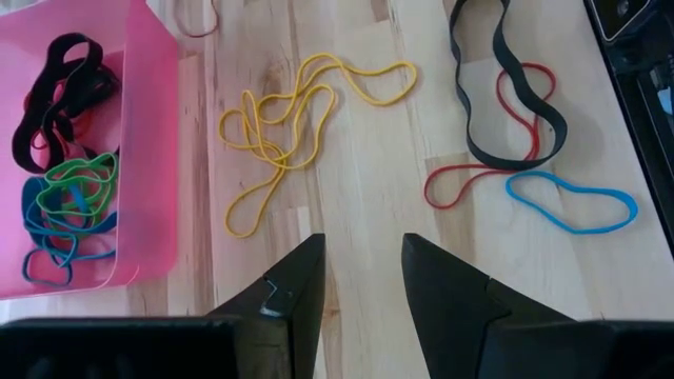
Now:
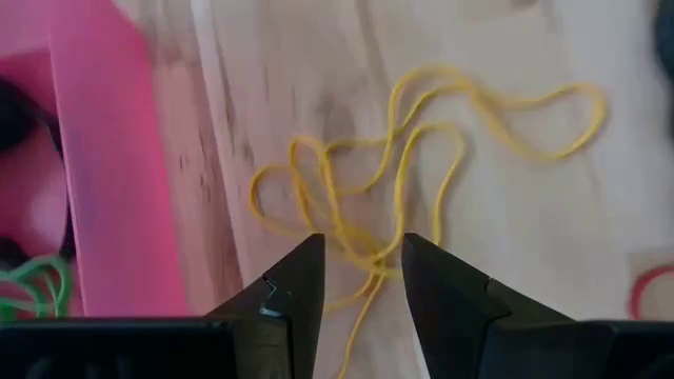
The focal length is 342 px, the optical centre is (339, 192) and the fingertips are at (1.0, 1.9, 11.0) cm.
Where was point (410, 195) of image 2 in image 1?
[305, 126]
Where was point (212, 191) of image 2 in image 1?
[200, 125]
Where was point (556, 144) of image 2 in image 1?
[389, 96]
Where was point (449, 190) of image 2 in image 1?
[325, 123]
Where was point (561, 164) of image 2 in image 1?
[391, 108]
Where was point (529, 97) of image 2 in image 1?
[375, 70]
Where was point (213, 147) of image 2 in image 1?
[204, 101]
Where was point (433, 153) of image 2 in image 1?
[319, 102]
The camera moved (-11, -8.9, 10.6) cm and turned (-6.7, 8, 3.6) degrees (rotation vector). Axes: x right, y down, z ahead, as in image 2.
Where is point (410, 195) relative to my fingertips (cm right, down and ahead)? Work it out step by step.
Same point in image 1: (305, 126)
Lens distortion: small
Corrected for the turn = (305, 126) rotated by (6.7, -8, -3.6) degrees = (248, 85)
Disparity in x = 248 - 410 = -162 px
Pixels from centre = 248 - 339 = -91 px
Depth = (focal length * move right - pixels from centre * move ahead) / disparity = (342 * (-11) - (-91) * 10.6) / (-162) = (-3762 - (-964.6)) / (-162) = -2797.4 / (-162) = 17.3 cm
Right of the camera = (x - centre x) * depth / focal length = (410 - 339) * 17.3 / 342 = 3.6 cm
Down from the camera = (y - centre y) * depth / focal length = (195 - 192) * 17.3 / 342 = 0.2 cm
Offset = (right, down, depth) - fingertips = (3.6, 0.2, 17.3) - (1.0, 1.9, 11.0) = (2.6, -1.7, 6.3) cm
Between the fingers? no
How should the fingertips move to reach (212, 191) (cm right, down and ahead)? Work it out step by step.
Same point in image 1: (200, 125)
Lens distortion: small
Corrected for the turn = (200, 125) rotated by (6.7, -8, -3.6) degrees = (129, 87)
Disparity in y = 87 - 191 = -104 px
Pixels from centre = 87 - 192 = -105 px
Depth = (focal length * move down - pixels from centre * move ahead) / disparity = (342 * (-8.9) - (-105) * 10.6) / (-104) = (-3043.8 - (-1113)) / (-104) = -1930.8 / (-104) = 18.6 cm
Right of the camera = (x - centre x) * depth / focal length = (212 - 339) * 18.6 / 342 = -6.9 cm
Down from the camera = (y - centre y) * depth / focal length = (191 - 192) * 18.6 / 342 = -0.1 cm
Offset = (right, down, depth) - fingertips = (-6.9, -0.1, 18.6) - (1.0, 1.9, 11.0) = (-7.9, -2.0, 7.6) cm
Between the fingers? no
